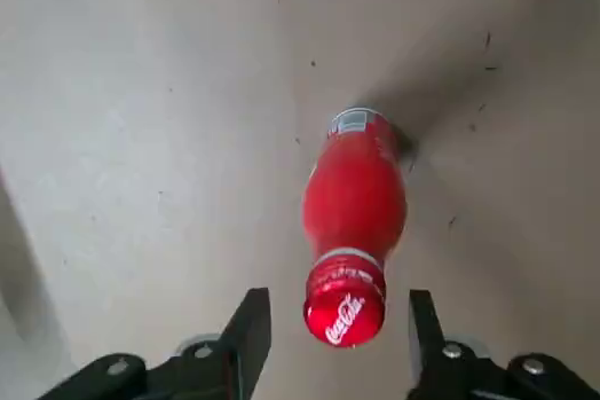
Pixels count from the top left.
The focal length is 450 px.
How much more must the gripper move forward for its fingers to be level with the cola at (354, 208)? 3.4 cm
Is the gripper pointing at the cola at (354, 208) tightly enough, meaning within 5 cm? Yes
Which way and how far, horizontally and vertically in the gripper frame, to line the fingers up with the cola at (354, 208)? 0.4 cm right, 2.8 cm up
